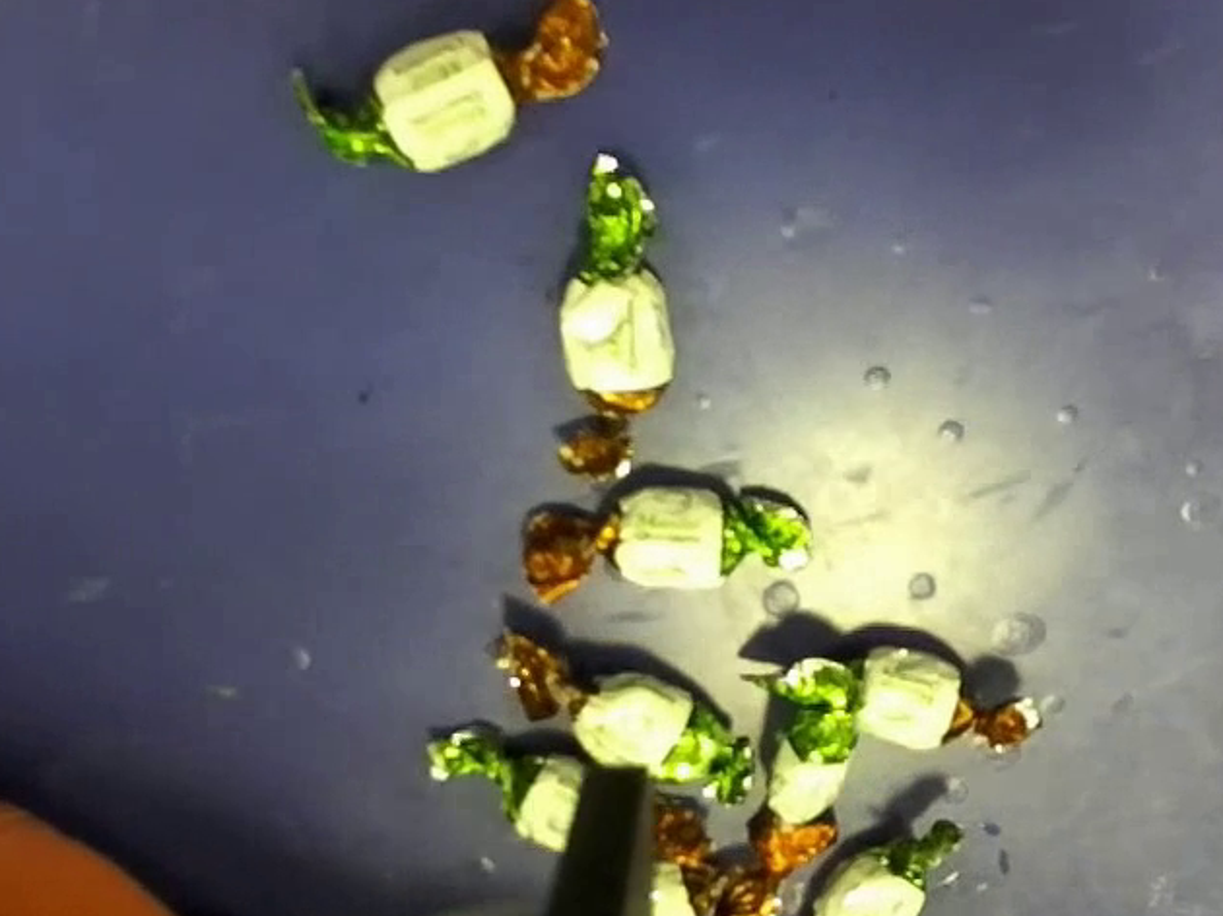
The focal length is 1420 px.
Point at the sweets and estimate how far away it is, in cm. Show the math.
Position in the image: (672, 540)
Opposite edges: (523, 550), (807, 526)
Apparent size = √((807 - 523)² + (550 - 526)²) = 285 px
Real size ≈ 5.8 cm
Depth = focal length · real size / apparent size = 1420 · 5.8 / 285 = 28.9 cm
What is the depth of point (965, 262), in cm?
27.9
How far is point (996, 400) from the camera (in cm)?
29.0
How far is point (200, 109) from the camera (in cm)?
25.6
